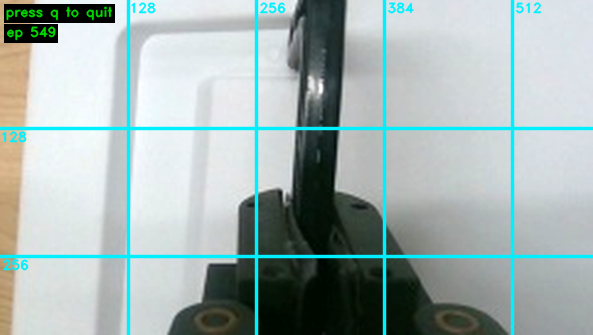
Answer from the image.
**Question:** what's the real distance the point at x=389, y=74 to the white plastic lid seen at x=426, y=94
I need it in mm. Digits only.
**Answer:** 11

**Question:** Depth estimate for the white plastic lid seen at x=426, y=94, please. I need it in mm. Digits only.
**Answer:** 138

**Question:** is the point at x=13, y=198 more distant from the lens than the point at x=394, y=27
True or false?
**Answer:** True

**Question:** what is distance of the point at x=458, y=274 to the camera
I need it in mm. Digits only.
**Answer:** 137

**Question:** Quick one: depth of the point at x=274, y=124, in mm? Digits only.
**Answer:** 140

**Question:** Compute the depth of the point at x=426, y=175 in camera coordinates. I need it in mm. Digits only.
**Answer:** 138

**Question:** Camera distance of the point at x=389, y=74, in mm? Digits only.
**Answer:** 141

